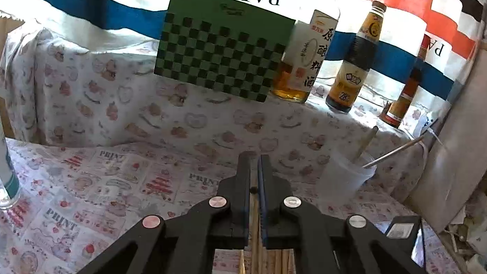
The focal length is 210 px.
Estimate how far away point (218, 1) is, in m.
0.26
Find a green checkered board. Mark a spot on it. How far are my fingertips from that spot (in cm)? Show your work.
Where the fingertips would meet: at (250, 160), depth ≈ 13.1 cm
Green checkered board: at (200, 52), depth ≈ 28.3 cm
Ahead = object depth - fingertip depth = 28.3 - 13.1 = 15.2 cm
Right of the fingertips ≈ -6.9 cm
Down from the fingertips ≈ -10.8 cm
Straight-line distance = sqrt(ahead^2 + right^2 + down^2) = sqrt(15.2^2 + (-6.9)^2 + (-10.8)^2) = 19.9 cm
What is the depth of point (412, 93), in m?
0.42
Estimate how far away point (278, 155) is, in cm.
39.0
